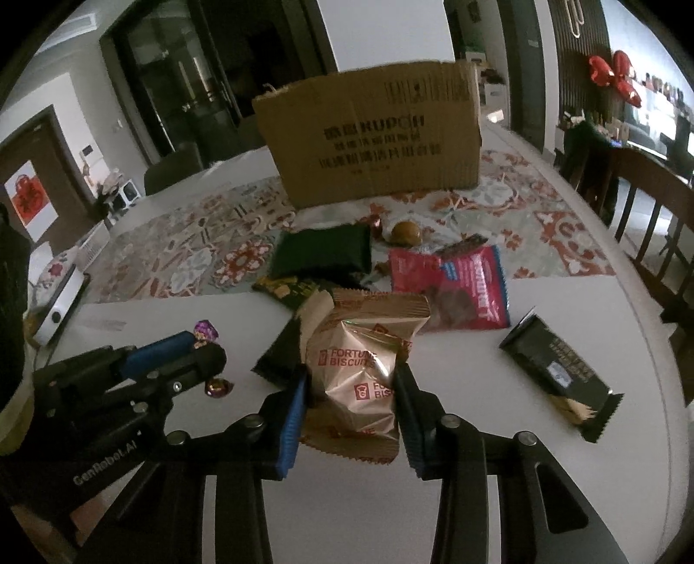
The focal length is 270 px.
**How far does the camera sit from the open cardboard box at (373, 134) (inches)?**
Looks like 9.3 in.

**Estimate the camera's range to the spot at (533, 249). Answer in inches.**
7.7 in from the camera.

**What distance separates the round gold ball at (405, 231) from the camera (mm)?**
About 225 mm from the camera.

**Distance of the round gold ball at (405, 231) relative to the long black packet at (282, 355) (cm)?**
Approximately 14.5 cm.

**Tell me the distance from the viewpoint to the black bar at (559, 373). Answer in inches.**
It's 4.6 in away.

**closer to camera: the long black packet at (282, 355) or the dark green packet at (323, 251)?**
The long black packet is closest.

